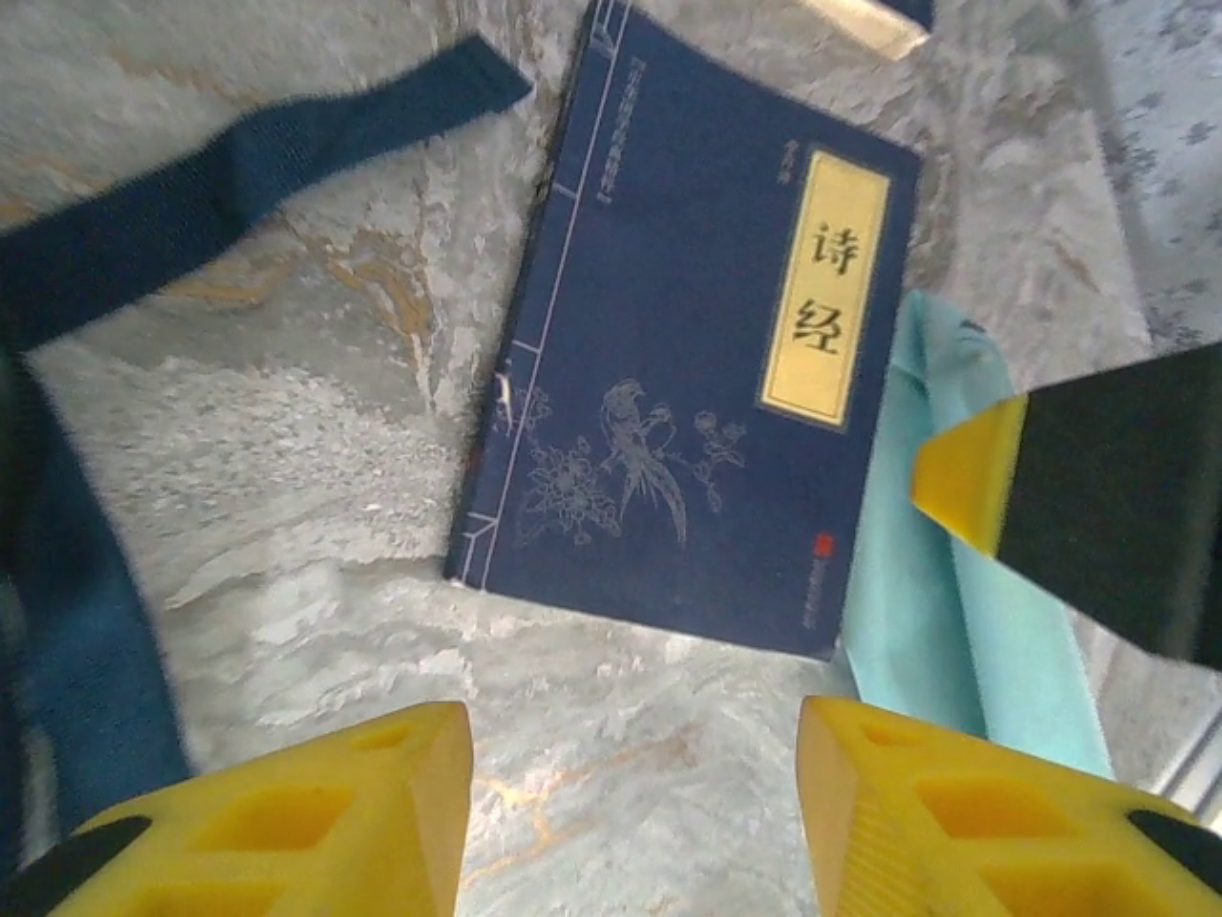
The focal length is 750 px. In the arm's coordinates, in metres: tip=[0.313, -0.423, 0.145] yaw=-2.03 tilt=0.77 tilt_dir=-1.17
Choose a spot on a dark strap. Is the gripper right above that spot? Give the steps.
Dark strap: pixel (86, 679)
Where the gripper would land: (384, 635)
Error right in the image ≈ -0.063 m
Error up in the image ≈ 0.000 m
Image right, in the arm's axes = (cos(yaw), sin(yaw)) = (cos(-2.03), sin(-2.03)) = (-0.443, -0.896)
Image up, in the arm's axes = (-sin(yaw), cos(yaw)) = (0.896, -0.443)
Move = error right × image right + error up × image up = -0.063 × (-0.443, -0.896) + 0.000 × (0.896, -0.443) = (0.028, 0.056) m
New position = tip + move = (0.313, -0.423) + (0.028, 0.056) = (0.341, -0.367) m
Distance to move = √(0.028² + 0.056²) = 0.063 m
Lined up (within 0.02 m)? 0.063 ≥ 0.02, so no
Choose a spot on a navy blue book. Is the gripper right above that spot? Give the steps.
Navy blue book: pixel (673, 449)
Where the gripper would land: (384, 635)
Error right in the image ≈ 0.082 m
Error up in the image ≈ 0.053 m
Image right, in the arm's axes = (cos(yaw), sin(yaw)) = (cos(-2.03), sin(-2.03)) = (-0.443, -0.896)
Image up, in the arm's axes = (-sin(yaw), cos(yaw)) = (0.896, -0.443)
Move = error right × image right + error up × image up = 0.082 × (-0.443, -0.896) + 0.053 × (0.896, -0.443) = (0.011, -0.097) m
New position = tip + move = (0.313, -0.423) + (0.011, -0.097) = (0.324, -0.520) m
Distance to move = √(0.011² + (-0.097)²) = 0.098 m
Lined up (within 0.02 m)? 0.098 ≥ 0.02, so no
